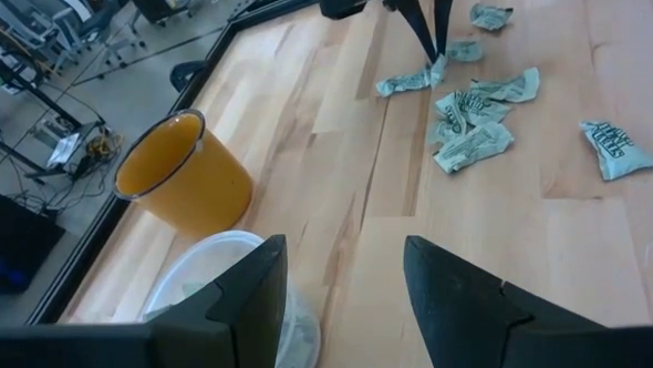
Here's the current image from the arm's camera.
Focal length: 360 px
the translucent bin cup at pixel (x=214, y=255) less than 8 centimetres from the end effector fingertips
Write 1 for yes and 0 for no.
0

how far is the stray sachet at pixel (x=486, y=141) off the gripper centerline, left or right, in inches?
I'd say 5.0 inches right.

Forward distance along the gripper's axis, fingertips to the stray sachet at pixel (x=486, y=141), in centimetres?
18.7 centimetres forward.

